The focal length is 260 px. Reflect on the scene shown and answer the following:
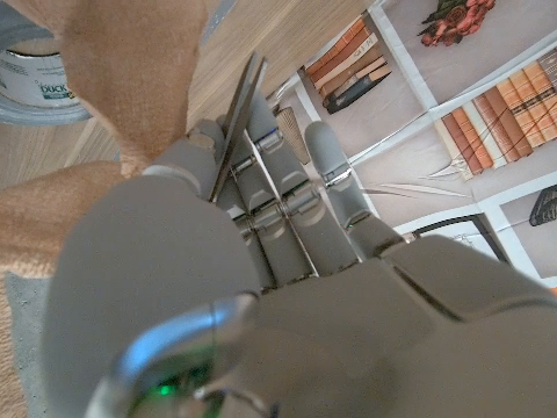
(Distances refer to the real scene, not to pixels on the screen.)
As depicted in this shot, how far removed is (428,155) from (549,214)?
0.576 ft

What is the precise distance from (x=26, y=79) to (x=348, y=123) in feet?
1.502

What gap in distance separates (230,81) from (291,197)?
15.15 inches

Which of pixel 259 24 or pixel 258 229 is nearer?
pixel 258 229

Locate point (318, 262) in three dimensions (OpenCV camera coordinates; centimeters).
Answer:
(1.6, 2.1, 10.8)

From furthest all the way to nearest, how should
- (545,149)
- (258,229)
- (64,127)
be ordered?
1. (545,149)
2. (64,127)
3. (258,229)

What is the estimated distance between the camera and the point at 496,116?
405 mm

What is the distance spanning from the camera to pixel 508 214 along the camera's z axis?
0.422 m

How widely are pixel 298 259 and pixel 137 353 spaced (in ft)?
0.252

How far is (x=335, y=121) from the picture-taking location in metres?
0.514

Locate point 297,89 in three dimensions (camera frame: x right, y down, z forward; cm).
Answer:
(3.7, -22.4, 53.8)

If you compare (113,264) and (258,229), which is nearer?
(113,264)

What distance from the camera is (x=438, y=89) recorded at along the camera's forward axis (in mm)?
431

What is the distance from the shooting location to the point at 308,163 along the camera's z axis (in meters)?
0.585

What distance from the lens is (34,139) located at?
31.9cm

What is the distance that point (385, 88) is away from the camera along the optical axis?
46.5cm

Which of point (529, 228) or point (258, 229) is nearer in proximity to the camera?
point (258, 229)

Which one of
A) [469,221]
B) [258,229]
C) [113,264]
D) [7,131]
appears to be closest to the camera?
[113,264]

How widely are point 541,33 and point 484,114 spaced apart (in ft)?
0.324

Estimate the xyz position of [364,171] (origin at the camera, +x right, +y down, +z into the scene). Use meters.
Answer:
(0.168, -0.068, 0.521)

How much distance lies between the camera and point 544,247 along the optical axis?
1.354 ft

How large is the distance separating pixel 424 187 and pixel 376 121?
13.6 centimetres

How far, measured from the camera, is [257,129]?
0.414 feet
